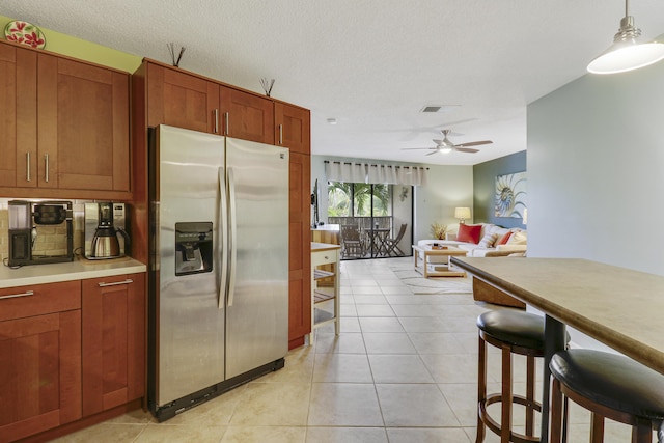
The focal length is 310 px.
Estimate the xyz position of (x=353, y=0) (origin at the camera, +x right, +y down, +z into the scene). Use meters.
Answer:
(0.12, -1.27, 1.80)

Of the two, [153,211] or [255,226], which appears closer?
[153,211]

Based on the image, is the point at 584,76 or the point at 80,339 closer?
the point at 80,339

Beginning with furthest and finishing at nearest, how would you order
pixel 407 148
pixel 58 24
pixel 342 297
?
pixel 407 148 → pixel 342 297 → pixel 58 24

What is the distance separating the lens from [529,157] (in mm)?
3615

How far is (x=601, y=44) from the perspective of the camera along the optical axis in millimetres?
2271

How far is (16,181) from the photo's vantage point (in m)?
1.74

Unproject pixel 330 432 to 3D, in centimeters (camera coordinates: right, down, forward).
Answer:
(-1, 119, 176)

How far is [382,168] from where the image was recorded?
757 cm

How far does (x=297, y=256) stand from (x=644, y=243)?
267 centimetres

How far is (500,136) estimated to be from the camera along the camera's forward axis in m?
5.14

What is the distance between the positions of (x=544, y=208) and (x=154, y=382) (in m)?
3.84

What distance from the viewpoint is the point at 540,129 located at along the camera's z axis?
342 centimetres

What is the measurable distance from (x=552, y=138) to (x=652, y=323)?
3.17 metres

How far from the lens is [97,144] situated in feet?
6.42

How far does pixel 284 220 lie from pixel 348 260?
5.33 meters

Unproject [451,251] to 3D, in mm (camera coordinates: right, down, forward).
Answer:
(2144, 538, 5602)

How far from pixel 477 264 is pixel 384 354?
5.28 feet

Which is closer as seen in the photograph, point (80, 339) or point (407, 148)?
point (80, 339)

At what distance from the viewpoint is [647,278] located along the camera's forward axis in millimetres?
1132

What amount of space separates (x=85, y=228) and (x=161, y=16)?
1473mm

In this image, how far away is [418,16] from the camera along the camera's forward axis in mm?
1946

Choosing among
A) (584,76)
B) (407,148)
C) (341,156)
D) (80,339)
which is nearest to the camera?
(80,339)
